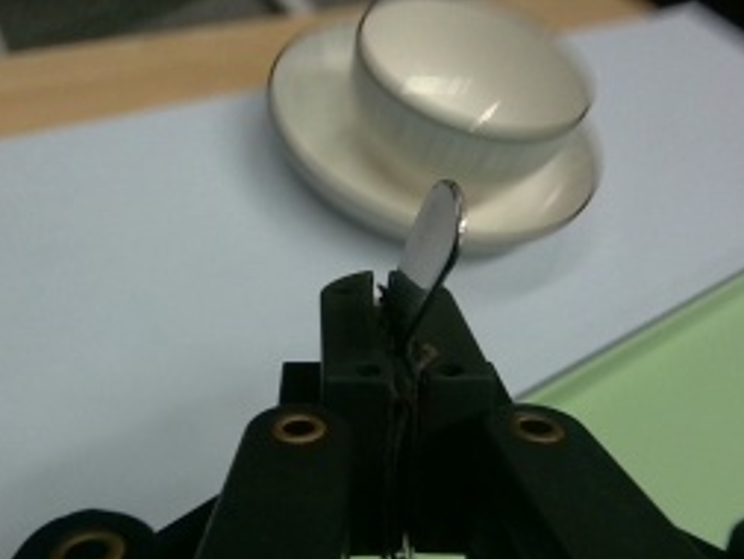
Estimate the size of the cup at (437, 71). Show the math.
Real size ≈ 11.1 cm
Edge pixels: (372, 6), (534, 168)
Size in pixels = sqrt((534 - 372)^2 + (168 - 6)^2) = 229 px
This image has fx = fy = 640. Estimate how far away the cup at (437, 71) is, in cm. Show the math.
Distance = focal length * real size / size in pixels = 640 * 11.1 / 229 = 31.0 cm
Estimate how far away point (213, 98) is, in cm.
39.1
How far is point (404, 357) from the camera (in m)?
0.092
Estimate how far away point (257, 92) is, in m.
0.372
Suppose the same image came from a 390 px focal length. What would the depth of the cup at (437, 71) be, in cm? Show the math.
Distance = focal length * real size / size in pixels = 390 * 11.1 / 229 = 18.9 cm
